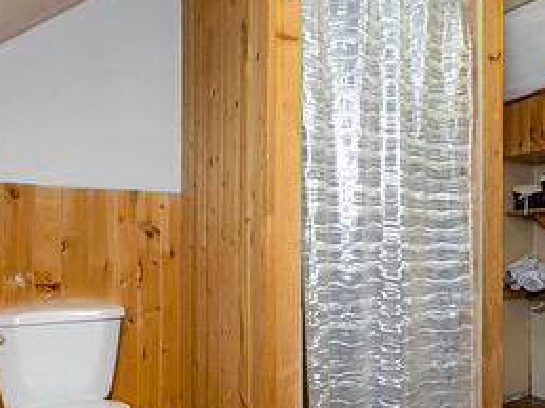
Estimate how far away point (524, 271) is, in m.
3.402
